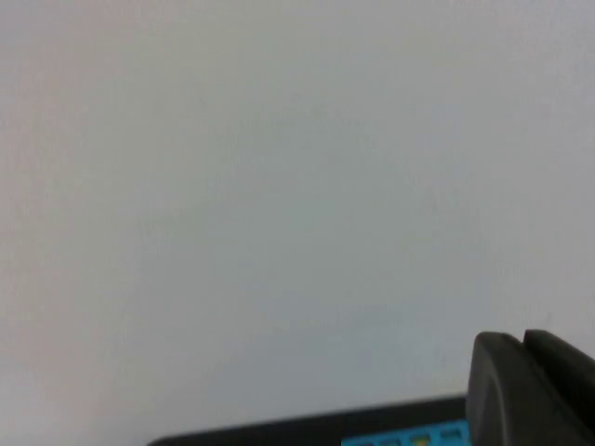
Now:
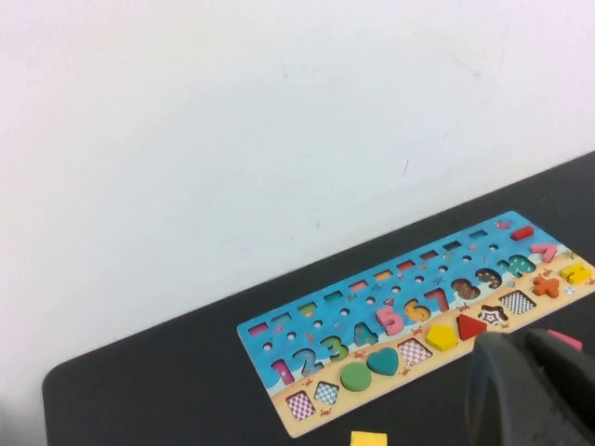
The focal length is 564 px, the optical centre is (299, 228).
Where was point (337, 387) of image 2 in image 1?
out of view
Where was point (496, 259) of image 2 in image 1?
out of view
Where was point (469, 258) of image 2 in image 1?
out of view
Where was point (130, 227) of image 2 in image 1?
[264, 324]
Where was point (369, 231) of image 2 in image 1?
hidden
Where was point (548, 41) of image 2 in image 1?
out of view
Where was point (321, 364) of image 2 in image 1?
out of view
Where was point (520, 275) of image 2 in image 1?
out of view
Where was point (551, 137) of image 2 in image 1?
out of view
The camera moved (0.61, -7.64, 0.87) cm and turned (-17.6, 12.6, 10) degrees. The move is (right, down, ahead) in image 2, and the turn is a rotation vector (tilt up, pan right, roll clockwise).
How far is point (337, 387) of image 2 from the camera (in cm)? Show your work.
Same point in image 1: out of view, so can't triangulate
Depth: about 67.0 cm
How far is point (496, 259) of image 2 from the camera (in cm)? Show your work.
Same point in image 1: out of view, so can't triangulate
Depth: about 80.6 cm
